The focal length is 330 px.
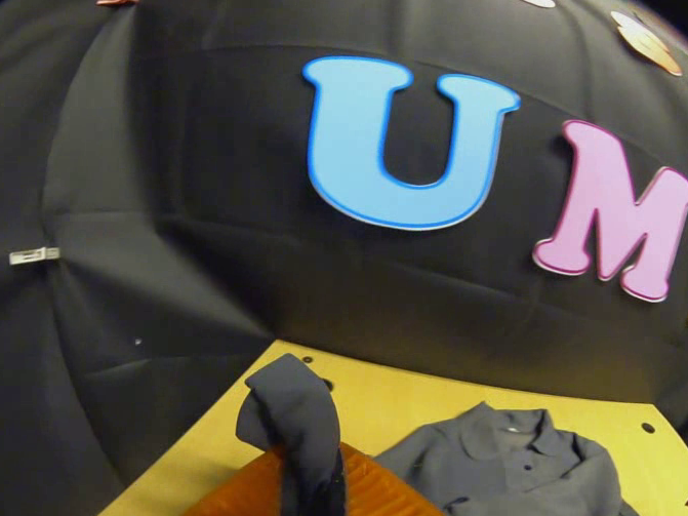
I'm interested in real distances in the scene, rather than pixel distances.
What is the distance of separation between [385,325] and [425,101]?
46.3cm

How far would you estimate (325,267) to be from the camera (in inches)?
22.80

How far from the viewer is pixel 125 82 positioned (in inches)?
18.84

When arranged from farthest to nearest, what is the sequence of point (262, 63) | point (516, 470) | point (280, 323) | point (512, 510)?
1. point (280, 323)
2. point (262, 63)
3. point (516, 470)
4. point (512, 510)

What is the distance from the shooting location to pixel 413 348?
2.065 feet

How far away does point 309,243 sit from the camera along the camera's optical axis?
1.846ft

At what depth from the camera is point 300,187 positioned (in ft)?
1.72

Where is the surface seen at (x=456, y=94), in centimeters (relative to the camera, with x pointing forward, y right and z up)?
(44.0, 18.1, 29.7)

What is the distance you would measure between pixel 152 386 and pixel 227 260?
37.1 centimetres

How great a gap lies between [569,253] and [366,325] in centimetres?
41.8

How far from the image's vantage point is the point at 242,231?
57.2cm

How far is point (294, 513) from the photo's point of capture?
6.8 cm

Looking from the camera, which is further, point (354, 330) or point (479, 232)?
point (354, 330)

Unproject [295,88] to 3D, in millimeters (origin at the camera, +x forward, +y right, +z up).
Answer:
(468, -70, 317)

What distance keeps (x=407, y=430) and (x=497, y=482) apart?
0.608 ft

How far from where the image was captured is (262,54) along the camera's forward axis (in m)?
0.45

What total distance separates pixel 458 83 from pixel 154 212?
611 millimetres

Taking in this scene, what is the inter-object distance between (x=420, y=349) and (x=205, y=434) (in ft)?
1.45

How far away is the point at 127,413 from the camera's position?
1.773 ft

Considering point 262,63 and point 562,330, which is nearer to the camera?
point 262,63

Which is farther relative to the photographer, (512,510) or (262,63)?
(262,63)

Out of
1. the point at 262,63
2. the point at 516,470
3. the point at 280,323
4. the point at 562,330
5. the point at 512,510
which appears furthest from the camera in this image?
the point at 280,323

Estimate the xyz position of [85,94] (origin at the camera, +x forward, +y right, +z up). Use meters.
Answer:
(0.438, -0.510, 0.419)
